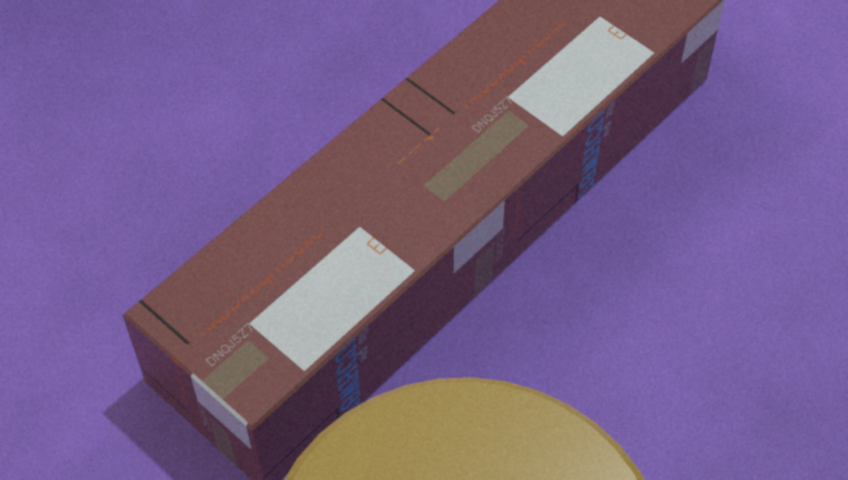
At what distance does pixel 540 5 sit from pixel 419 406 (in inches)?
7.29

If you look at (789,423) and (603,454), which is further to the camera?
(789,423)

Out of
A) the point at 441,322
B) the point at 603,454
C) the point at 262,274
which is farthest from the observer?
the point at 441,322

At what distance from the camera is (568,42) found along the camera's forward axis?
1.454ft

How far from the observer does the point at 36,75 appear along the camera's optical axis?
0.488 meters

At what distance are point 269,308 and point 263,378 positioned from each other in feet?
0.066

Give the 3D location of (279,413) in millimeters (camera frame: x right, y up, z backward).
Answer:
(-36, -43, -385)

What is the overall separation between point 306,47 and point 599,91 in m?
0.106

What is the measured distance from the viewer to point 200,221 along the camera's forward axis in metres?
0.457

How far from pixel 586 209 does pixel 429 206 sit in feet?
0.213

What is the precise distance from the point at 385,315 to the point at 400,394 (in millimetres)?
100

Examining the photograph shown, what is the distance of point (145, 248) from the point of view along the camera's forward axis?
0.452m

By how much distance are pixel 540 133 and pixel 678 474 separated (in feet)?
0.324

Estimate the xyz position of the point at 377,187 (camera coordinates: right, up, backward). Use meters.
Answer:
(-0.012, 0.014, -0.416)

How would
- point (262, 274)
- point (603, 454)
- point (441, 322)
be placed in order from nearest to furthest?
point (603, 454) → point (262, 274) → point (441, 322)

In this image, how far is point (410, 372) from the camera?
0.430 metres

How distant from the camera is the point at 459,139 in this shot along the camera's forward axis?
42.5 centimetres

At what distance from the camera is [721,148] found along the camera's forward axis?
0.470 meters

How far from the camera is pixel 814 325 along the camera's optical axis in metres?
0.437

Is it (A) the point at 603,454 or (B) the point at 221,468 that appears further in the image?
(B) the point at 221,468

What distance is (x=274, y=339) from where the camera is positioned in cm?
39.1

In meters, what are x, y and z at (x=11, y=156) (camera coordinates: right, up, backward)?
(-0.125, 0.025, -0.471)

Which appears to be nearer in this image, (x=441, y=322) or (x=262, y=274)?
(x=262, y=274)
